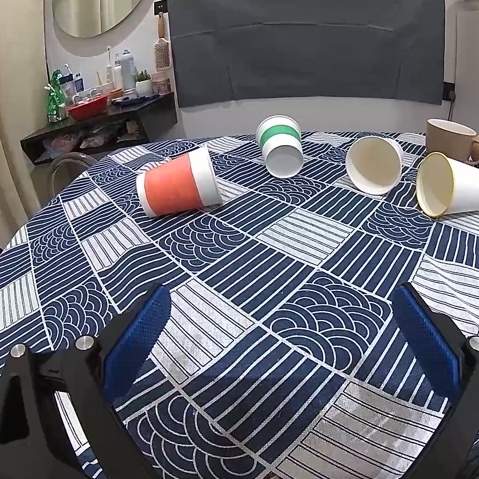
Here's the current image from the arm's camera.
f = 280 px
**Hey, how wide's the green-banded white paper cup at (281, 145)? (in centimetres) Answer in JSON.**
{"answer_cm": 5.8}

**Pick the nearer of the green-banded white paper cup at (281, 145) and the orange-banded white paper cup at (180, 188). Answer in JSON.**
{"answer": "orange-banded white paper cup"}

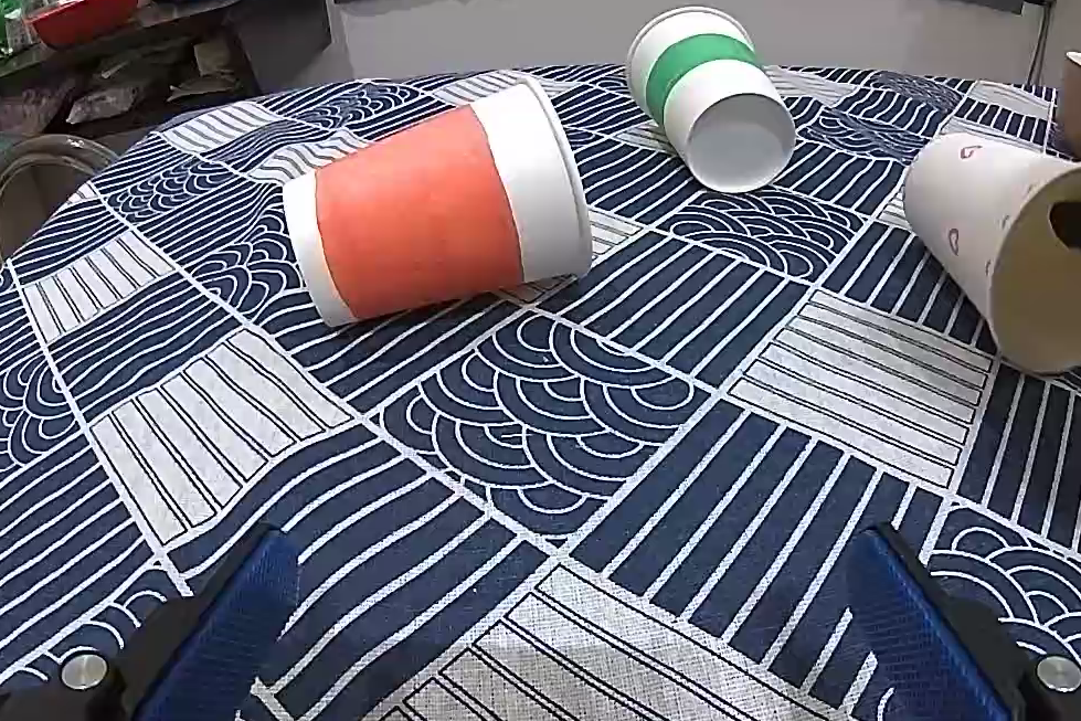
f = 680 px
**Hey, how wide's the orange-banded cup at (438, 216)? (in centimetres) Answer in JSON.**
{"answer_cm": 5.9}

**Pick the nearer of the green-banded cup at (709, 95) and the round bench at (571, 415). Answer in JSON.**
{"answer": "round bench"}

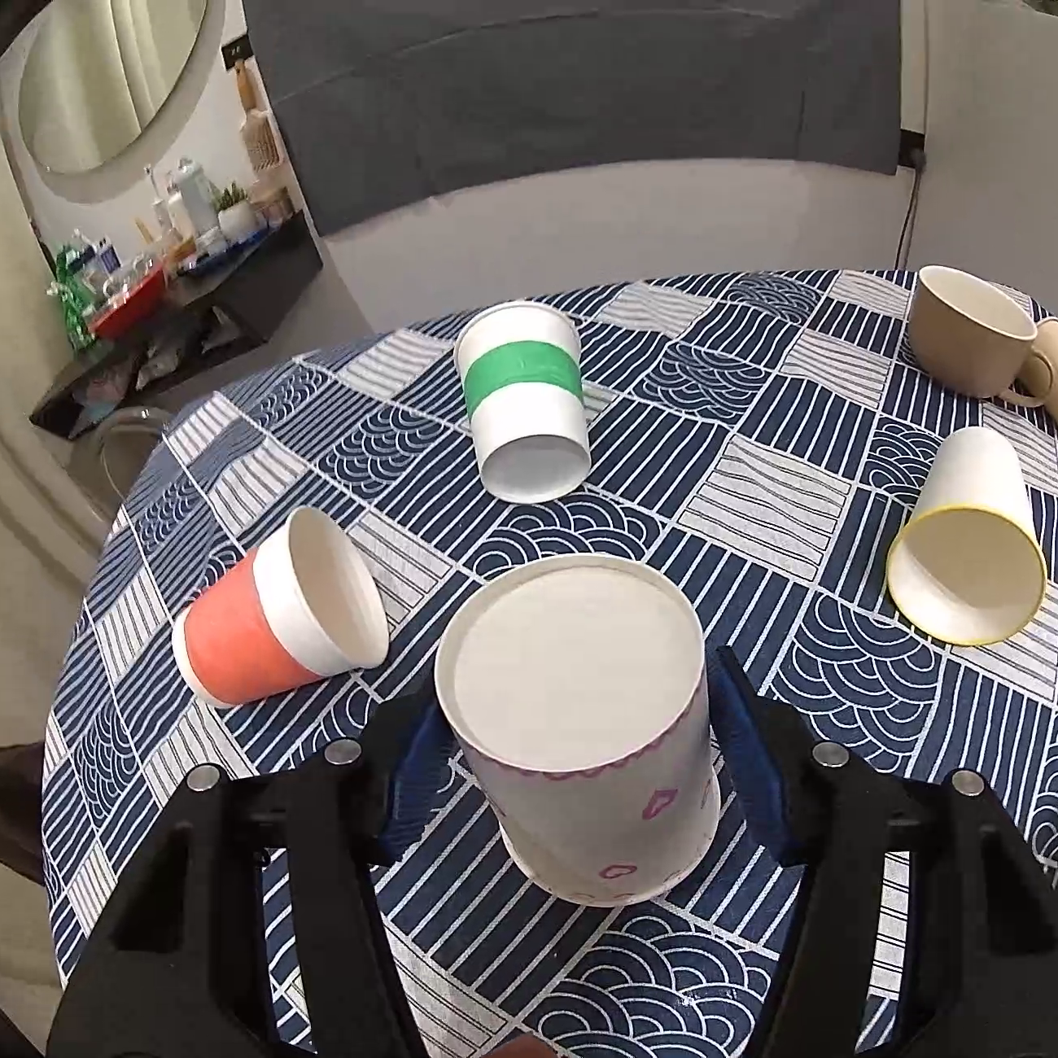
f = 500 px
**Hey, how wide's the green-banded cup at (522, 400)? (in centimetres) Answer in JSON.**
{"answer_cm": 5.8}

**Pick the nearer of the orange cup at (276, 618) and the green-banded cup at (522, 400). Answer in JSON.**
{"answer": "orange cup"}

